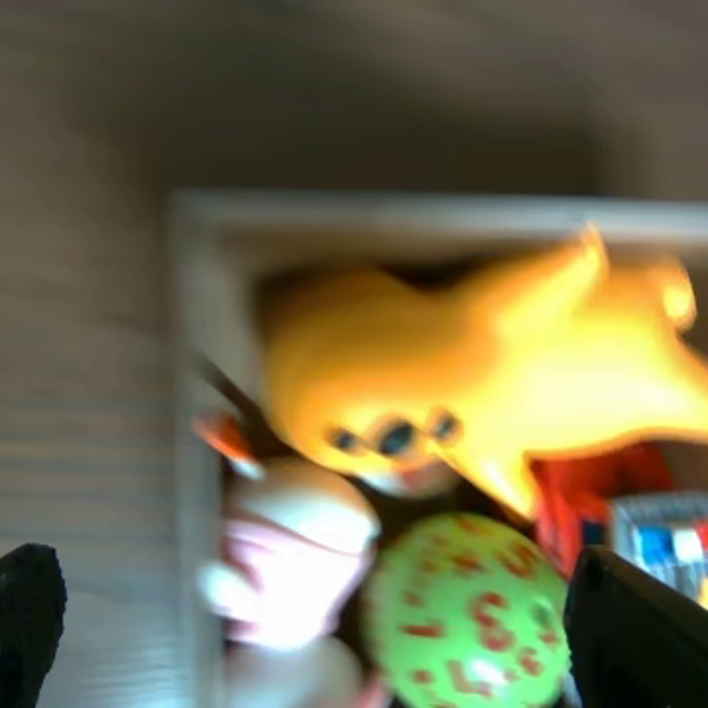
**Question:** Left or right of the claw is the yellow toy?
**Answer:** right

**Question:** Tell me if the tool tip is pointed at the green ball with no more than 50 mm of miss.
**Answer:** nope

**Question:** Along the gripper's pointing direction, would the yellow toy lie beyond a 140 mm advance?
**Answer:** nope

